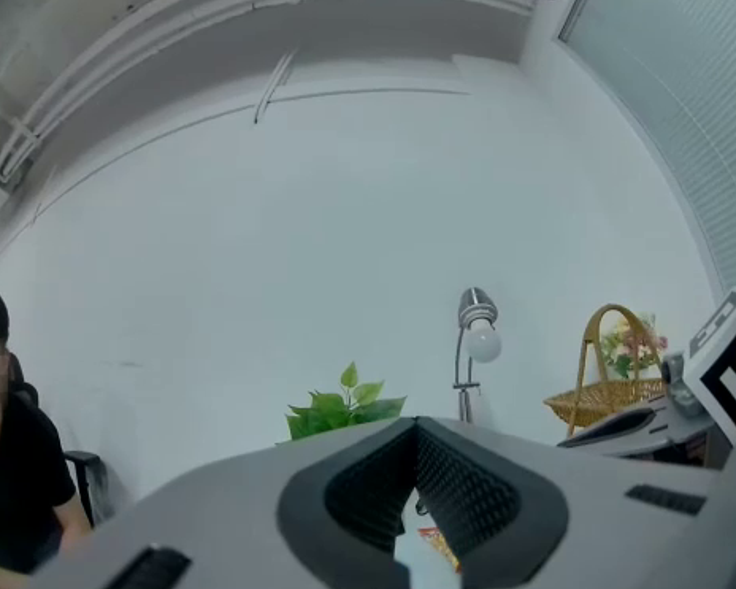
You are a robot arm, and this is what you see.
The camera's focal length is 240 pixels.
depth of the spot at (386, 118): 79.4 cm
the spot at (349, 151) distance from lens: 75.2 cm
farther from lens, the spot at (487, 467) or the spot at (432, 183): The spot at (432, 183)
depth of the spot at (589, 211): 61.2 cm
depth to the spot at (365, 167): 72.4 cm
